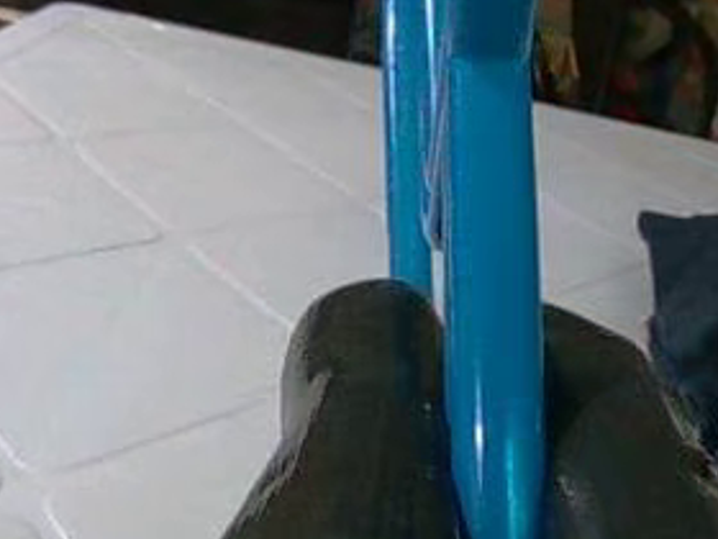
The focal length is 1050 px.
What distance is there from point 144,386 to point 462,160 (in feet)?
0.787

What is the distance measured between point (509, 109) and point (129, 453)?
0.216m

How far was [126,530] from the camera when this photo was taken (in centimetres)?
24.4

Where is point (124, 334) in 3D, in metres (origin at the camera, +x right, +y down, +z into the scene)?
(-0.072, 0.020, 0.326)

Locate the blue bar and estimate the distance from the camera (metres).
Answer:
(470, 119), 0.076 metres

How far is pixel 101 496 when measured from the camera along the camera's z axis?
0.831ft

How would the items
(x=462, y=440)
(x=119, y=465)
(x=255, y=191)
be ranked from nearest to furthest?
1. (x=462, y=440)
2. (x=119, y=465)
3. (x=255, y=191)

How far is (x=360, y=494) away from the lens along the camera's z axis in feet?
0.206

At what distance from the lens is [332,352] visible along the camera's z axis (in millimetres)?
78

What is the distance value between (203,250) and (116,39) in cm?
31.5

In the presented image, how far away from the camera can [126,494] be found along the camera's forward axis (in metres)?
0.256

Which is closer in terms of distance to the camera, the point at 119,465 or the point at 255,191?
the point at 119,465

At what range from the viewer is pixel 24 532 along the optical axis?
23.6 centimetres

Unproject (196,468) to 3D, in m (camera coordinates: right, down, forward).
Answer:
(-0.042, 0.051, 0.272)

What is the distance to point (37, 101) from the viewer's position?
512mm

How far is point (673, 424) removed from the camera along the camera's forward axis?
7.1 centimetres

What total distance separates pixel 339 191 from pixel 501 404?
42.3cm
